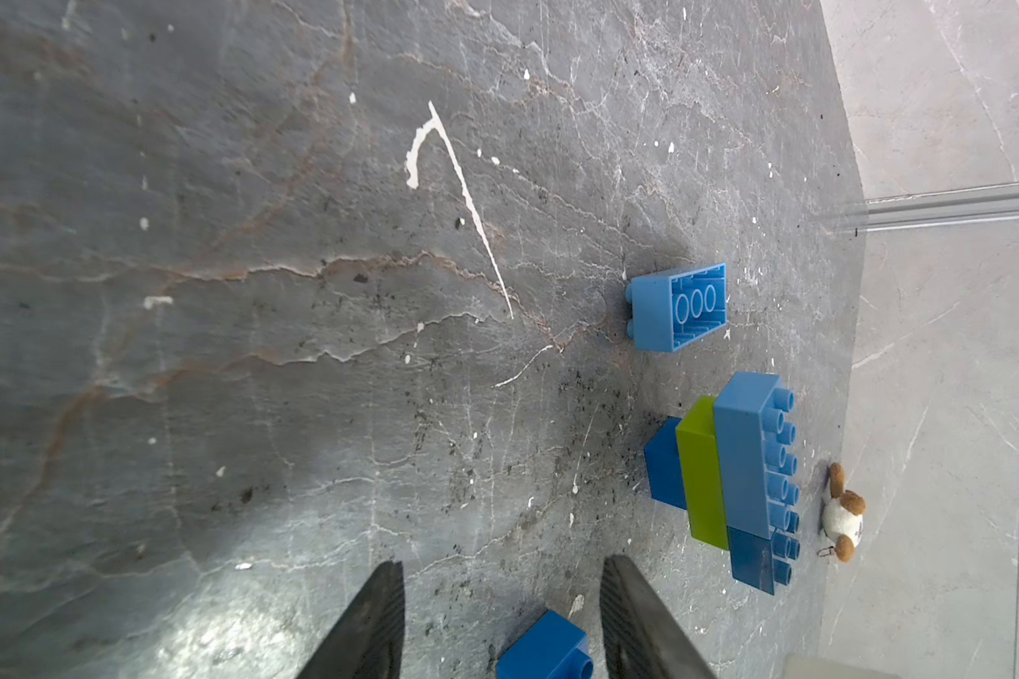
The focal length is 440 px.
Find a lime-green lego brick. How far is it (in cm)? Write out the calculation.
Location: (696, 431)
Edges: (694, 404), (708, 543)
Apparent size = sqrt((708 - 694)^2 + (543 - 404)^2) = 140 px
Real size: about 6.8 cm
Depth = focal length * real size / apparent size = 440 * 6.8 / 140 = 21.4 cm
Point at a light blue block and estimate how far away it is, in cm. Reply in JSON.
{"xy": [753, 407], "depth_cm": 18.7}
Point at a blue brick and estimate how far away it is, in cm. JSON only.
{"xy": [665, 297], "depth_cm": 19.3}
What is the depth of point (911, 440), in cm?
63.7
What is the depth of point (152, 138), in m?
0.088
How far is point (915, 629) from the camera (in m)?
0.584
